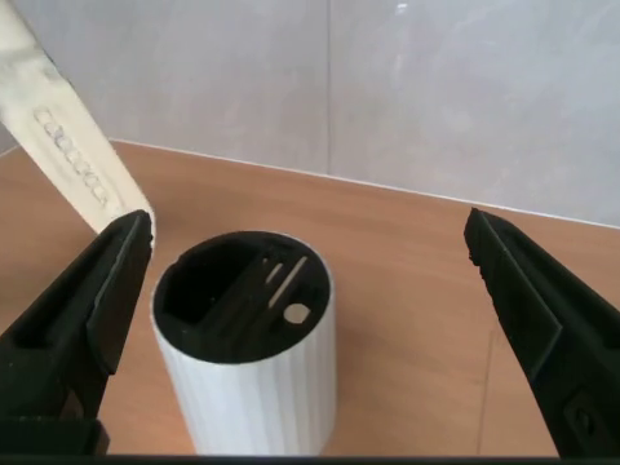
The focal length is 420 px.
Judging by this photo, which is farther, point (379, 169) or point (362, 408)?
point (379, 169)

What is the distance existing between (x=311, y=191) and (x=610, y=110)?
1.572 feet

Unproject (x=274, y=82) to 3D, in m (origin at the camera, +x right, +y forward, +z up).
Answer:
(-0.067, 0.785, 0.281)

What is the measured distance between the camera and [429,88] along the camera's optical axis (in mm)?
686

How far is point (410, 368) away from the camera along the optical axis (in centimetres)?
53.5

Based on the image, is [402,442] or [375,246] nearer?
[402,442]

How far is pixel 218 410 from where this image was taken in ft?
1.02

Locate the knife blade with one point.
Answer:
(62, 142)

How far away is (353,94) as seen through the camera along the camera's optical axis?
29.18 inches

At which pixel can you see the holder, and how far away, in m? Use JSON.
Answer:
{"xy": [244, 355], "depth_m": 0.305}

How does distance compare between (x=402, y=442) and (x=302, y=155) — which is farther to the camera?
(x=302, y=155)

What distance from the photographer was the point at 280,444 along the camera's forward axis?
1.087 ft

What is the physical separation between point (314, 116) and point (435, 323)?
0.43 metres

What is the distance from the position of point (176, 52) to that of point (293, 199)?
0.38m

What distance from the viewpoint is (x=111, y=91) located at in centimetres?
96.2

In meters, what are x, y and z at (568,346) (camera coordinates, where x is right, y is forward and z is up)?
(0.050, 0.086, -0.022)

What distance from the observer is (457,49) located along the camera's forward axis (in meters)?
0.64

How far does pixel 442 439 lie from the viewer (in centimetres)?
46.5

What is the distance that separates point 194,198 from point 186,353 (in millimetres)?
601
